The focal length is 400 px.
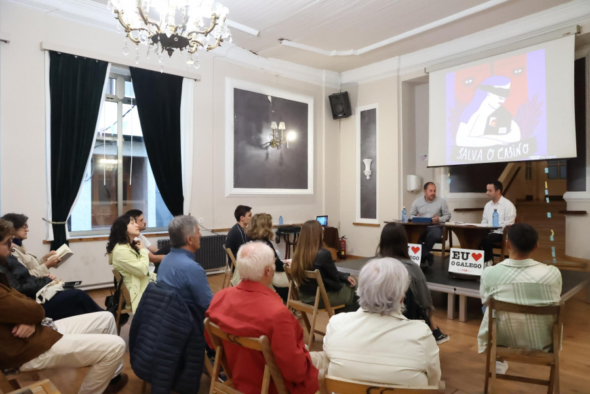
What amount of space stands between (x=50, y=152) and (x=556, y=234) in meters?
8.88

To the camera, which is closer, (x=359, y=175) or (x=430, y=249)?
(x=430, y=249)

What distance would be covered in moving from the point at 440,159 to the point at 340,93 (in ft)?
7.85

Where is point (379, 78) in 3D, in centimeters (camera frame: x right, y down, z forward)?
(161, -227, 768)

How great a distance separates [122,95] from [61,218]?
6.37ft

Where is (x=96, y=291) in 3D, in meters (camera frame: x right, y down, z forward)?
(-2.66, 1.27, 5.36)

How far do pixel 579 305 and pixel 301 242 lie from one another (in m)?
3.56

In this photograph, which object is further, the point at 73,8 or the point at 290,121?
the point at 290,121

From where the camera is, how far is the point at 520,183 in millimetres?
10883

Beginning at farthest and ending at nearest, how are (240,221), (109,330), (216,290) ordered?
(216,290) → (240,221) → (109,330)

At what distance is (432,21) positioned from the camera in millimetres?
5996

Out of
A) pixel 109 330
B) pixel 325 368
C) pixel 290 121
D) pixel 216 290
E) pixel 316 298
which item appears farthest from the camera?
pixel 290 121

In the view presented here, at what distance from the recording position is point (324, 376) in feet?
4.74

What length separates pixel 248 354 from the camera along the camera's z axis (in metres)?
1.78

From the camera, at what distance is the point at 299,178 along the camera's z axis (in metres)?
7.74

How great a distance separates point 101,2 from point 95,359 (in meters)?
4.75

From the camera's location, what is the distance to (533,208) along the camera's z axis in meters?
9.57

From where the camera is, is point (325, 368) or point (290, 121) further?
point (290, 121)

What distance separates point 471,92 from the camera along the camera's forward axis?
21.1 feet

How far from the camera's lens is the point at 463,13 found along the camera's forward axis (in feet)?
18.6

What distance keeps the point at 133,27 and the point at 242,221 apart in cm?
220

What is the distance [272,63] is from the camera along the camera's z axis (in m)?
7.32

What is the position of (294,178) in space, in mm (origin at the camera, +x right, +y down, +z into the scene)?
(-19, -343, 7637)
